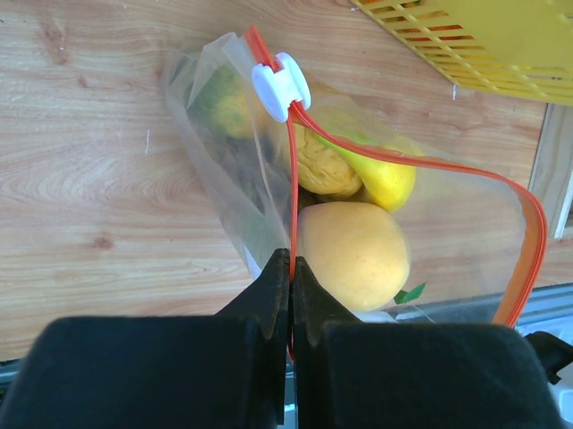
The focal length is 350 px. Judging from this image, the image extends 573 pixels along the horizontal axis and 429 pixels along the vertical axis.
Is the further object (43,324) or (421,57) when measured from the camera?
(421,57)

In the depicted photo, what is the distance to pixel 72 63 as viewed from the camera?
276 mm

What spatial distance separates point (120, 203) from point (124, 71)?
11.5 centimetres

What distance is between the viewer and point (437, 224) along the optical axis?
0.470 m

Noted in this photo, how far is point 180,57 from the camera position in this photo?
0.985ft

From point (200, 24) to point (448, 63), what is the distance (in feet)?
0.792

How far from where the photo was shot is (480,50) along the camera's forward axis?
0.286 meters

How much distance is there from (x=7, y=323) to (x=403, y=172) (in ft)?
1.211

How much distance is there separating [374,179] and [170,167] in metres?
0.197

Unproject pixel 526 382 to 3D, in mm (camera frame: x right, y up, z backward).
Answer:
(21, -15, -31)

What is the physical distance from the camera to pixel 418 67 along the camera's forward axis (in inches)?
15.16

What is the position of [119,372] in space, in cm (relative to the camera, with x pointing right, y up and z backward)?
(-1.6, -1.4, -3.1)

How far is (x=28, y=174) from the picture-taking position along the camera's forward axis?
0.945 feet

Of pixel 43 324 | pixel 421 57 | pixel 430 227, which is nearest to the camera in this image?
pixel 43 324

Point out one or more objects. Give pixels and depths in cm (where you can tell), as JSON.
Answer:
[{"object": "green fruit", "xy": [225, 99]}, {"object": "tan wrinkled ball", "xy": [327, 171], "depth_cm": 22.7}, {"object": "orange-red zipper", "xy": [293, 179]}, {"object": "yellow-orange fruit", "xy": [354, 255], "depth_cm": 21.7}, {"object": "banana", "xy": [385, 174], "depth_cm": 22.1}]

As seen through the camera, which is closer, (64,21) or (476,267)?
(64,21)

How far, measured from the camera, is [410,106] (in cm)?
39.7

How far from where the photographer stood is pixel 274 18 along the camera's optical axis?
318 millimetres
